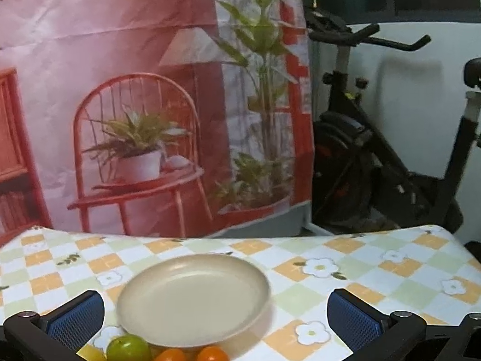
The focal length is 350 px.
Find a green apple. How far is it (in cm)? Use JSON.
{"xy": [127, 352], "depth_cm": 31.8}
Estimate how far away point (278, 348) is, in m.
0.355
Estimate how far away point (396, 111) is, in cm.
134.1
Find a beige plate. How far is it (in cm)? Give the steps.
Position in the image: (186, 302)
Edge pixels: (117, 316), (269, 285)
Size in pixels = √((269 − 117)² + (316 − 285)²) = 155 px
Physical size ≈ 19.6 cm
Depth = focal length × physical size ÷ size in pixels = 350 × 19.6 ÷ 155 = 44.3 cm
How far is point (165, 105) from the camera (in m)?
1.036
